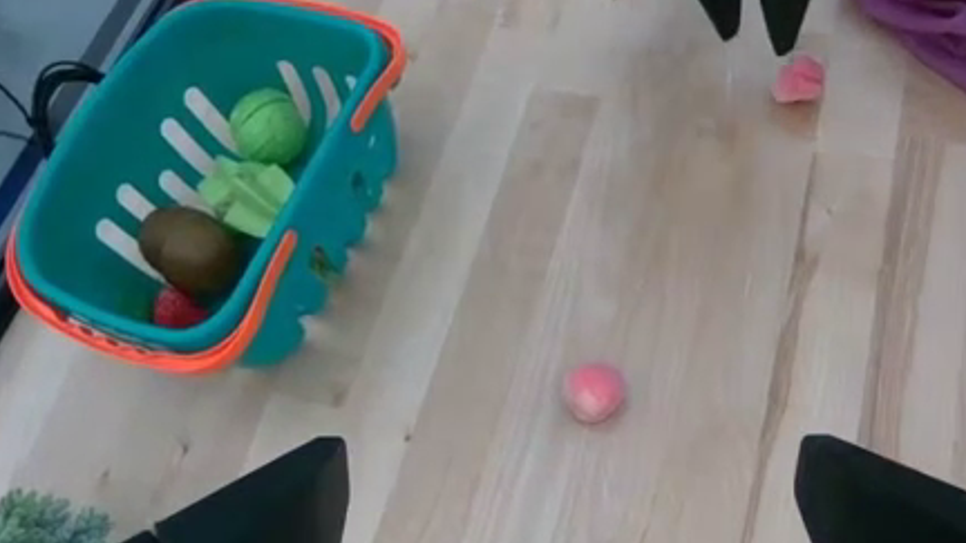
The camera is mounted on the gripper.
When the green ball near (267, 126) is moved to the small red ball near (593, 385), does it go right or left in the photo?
right

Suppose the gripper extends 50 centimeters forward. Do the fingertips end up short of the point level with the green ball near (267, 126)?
no

